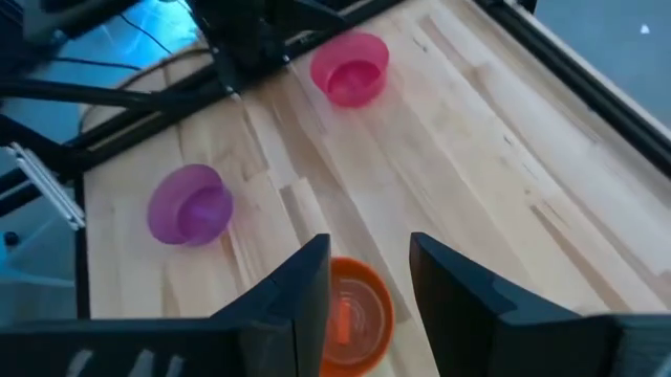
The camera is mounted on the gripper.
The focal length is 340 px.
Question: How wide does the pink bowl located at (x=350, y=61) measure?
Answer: 12.3 cm

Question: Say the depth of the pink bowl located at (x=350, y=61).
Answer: 55.2 cm

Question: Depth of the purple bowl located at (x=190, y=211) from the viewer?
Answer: 50.8 cm

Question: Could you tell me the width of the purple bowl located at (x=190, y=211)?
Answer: 12.3 cm

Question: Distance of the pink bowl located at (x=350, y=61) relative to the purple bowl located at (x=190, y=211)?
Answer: 34.5 cm

